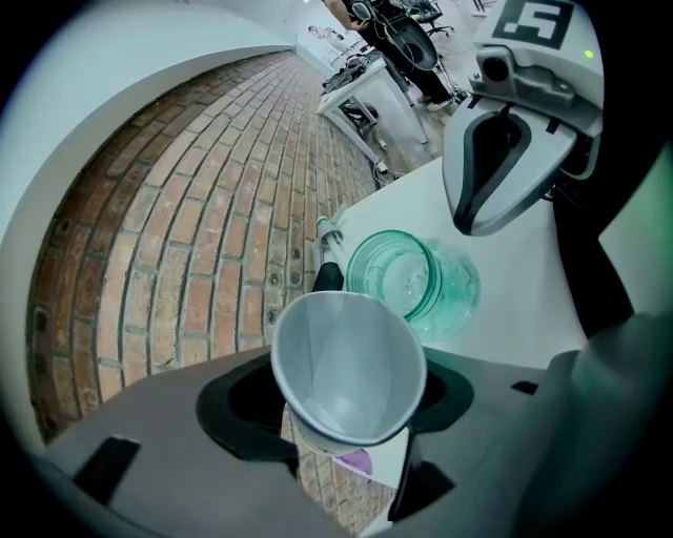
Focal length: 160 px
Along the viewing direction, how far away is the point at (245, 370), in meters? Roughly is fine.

Estimated at 0.06 m.

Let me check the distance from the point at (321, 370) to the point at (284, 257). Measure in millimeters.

Close to 373 mm.

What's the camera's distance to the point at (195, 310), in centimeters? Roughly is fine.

Roughly 24 cm from the viewpoint.

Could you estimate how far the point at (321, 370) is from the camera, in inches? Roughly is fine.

Somewhere near 4 in.

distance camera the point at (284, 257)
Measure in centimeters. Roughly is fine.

About 43 cm.

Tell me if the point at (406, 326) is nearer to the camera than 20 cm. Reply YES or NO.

YES

